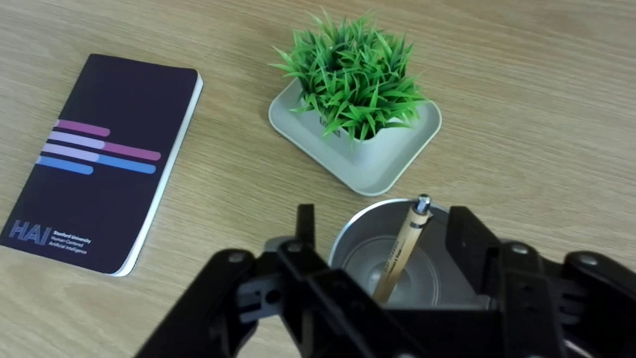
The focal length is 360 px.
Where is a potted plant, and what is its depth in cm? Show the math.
Location: (358, 101)
Edge pixels: (307, 152), (397, 36)
Span in pixels = √((397 - 307)² + (152 - 36)²) = 147 px
True span ≈ 12.2 cm
Depth = focal length · true span / span in pixels = 360 · 12.2 / 147 = 29.9 cm
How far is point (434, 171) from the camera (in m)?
0.32
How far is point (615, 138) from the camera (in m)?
0.32
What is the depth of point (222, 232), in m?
0.32
